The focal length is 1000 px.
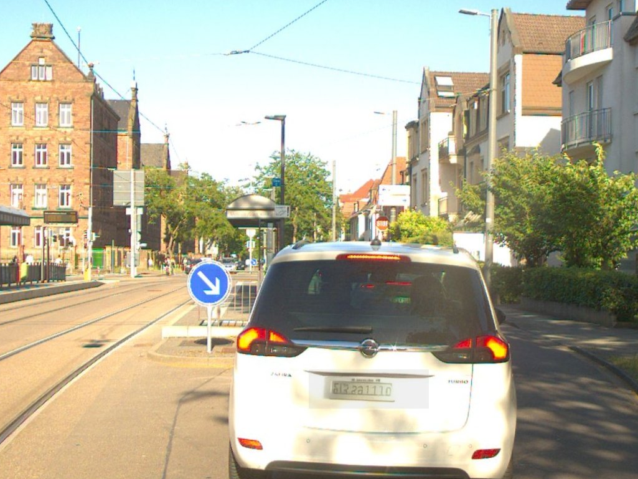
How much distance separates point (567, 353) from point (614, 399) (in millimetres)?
5827

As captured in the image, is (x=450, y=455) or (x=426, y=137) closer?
(x=450, y=455)

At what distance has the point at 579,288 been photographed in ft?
83.9

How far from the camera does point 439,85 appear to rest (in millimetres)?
68143

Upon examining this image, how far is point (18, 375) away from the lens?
13295 mm

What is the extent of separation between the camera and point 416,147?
2926 inches

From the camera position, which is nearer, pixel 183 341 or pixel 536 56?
pixel 183 341

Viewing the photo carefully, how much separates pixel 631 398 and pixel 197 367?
5.91 m

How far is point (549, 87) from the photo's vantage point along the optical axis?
5001 cm

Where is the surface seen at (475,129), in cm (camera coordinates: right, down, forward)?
(961, -640, 6168)

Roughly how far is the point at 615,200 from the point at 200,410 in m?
21.1

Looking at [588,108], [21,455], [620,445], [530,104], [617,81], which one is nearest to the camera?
[21,455]

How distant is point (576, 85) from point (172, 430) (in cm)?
3340

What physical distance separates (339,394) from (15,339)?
47.0 ft

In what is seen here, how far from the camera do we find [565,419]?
10210 millimetres

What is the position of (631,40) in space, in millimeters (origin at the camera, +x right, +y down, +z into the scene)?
(10694, -6499, 34395)

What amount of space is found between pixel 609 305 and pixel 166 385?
46.8 feet

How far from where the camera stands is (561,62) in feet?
135

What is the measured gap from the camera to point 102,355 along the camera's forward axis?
1637 cm

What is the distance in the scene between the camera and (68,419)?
31.6ft

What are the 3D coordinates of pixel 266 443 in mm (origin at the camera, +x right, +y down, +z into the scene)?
(-307, 1147, 5913)

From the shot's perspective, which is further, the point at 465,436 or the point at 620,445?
the point at 620,445

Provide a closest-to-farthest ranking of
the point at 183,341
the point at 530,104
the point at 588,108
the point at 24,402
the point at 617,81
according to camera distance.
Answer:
the point at 24,402 → the point at 183,341 → the point at 617,81 → the point at 588,108 → the point at 530,104
